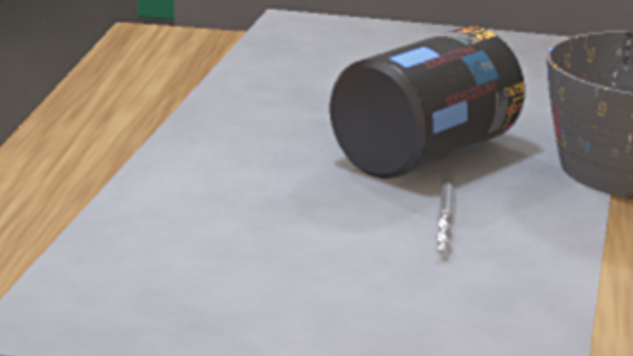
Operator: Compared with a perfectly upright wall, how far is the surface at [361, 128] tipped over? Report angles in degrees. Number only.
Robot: 0
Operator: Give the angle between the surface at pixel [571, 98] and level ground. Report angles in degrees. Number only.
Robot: 80
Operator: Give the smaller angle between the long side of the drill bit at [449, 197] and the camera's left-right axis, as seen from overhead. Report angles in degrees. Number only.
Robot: 84
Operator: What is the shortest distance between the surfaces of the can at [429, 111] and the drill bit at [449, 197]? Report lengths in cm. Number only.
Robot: 1.9
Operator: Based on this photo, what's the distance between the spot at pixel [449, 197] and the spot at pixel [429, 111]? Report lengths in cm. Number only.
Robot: 5.2
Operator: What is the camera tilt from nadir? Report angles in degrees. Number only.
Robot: 68
